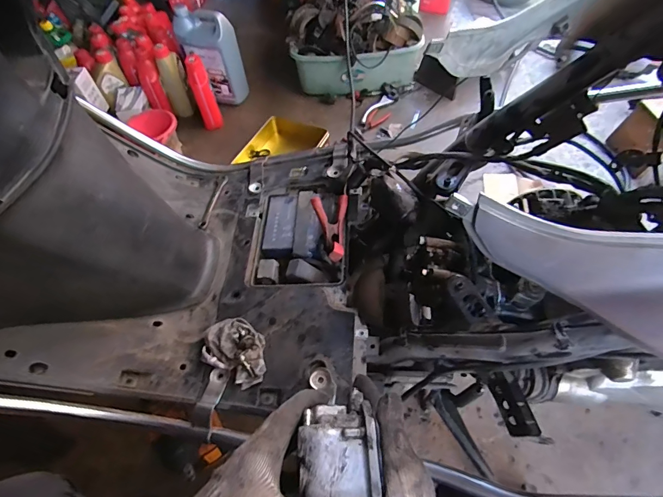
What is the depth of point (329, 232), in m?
0.609
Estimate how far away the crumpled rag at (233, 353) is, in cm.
55.3
